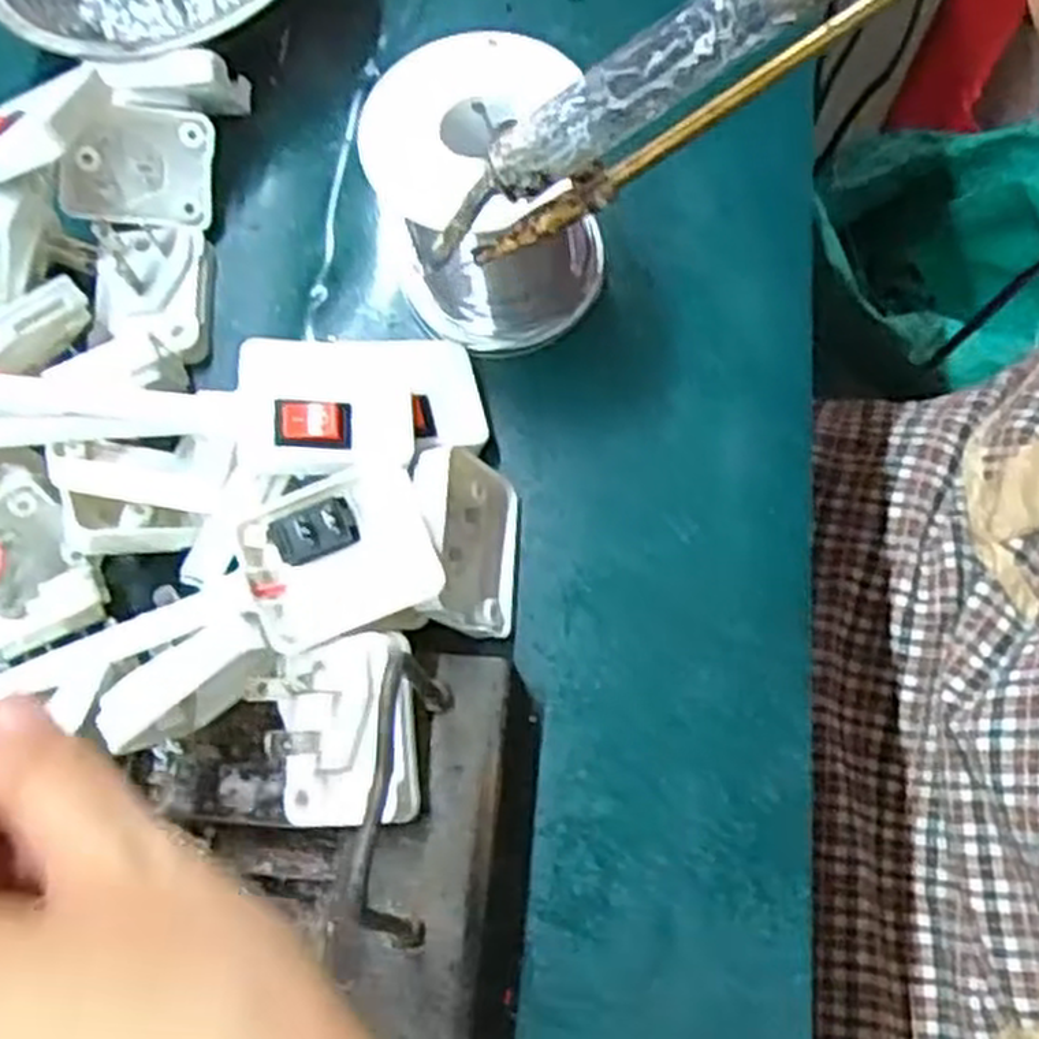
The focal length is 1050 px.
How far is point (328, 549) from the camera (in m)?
0.262
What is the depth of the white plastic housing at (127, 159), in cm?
35.3
